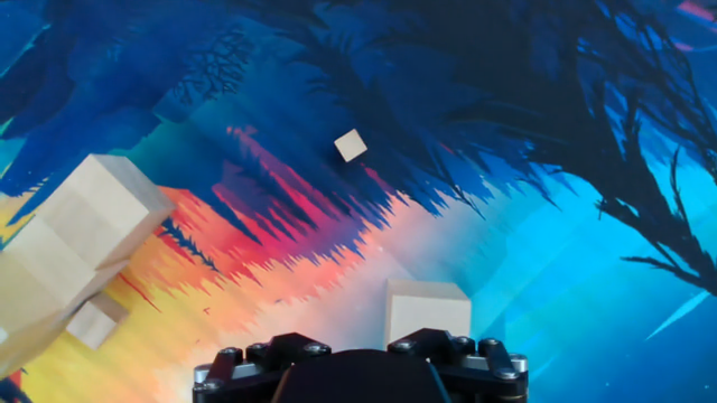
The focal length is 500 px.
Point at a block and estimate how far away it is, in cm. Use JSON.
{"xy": [427, 303], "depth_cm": 38.0}
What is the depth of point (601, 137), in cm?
43.2
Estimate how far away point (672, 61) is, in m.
0.43
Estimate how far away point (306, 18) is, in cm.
42.0
